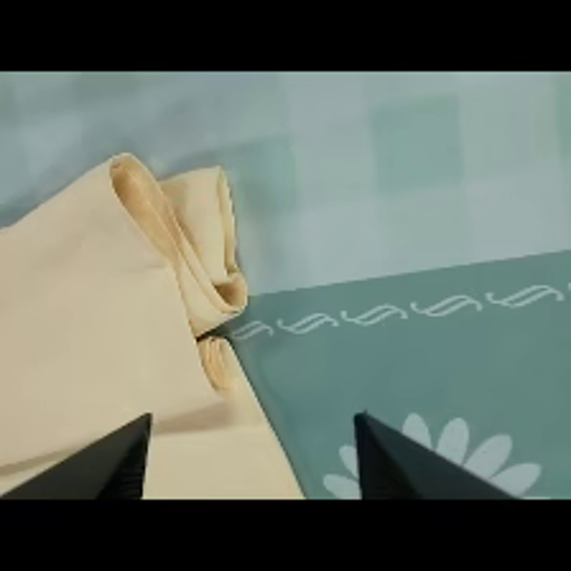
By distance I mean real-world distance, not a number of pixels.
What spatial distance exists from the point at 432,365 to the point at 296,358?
0.07 m

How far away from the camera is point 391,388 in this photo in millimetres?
311

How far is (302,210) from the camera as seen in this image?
0.31 metres

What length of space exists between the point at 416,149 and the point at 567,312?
0.11 meters

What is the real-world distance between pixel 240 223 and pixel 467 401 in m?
0.15

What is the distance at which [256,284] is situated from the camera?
1.063ft

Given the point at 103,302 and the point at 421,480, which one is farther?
the point at 103,302

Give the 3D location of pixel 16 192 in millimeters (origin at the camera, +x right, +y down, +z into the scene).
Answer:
(-142, -77, 359)

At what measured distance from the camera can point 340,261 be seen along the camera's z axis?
12.08 inches

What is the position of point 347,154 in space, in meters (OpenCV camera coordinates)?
(0.051, -0.083, 0.296)

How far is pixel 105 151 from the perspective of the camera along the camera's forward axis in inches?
13.24

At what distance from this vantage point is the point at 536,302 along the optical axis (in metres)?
0.28

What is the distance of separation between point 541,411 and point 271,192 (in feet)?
0.58

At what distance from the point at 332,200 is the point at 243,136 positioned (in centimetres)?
5.9

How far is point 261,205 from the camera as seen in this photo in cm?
31.4

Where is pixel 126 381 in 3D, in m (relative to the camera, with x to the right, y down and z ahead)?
(-0.073, 0.038, 0.349)

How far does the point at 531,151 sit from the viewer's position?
10.66 inches

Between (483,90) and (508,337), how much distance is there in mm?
118

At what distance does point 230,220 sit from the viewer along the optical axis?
1.052ft

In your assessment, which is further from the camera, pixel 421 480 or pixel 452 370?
pixel 452 370
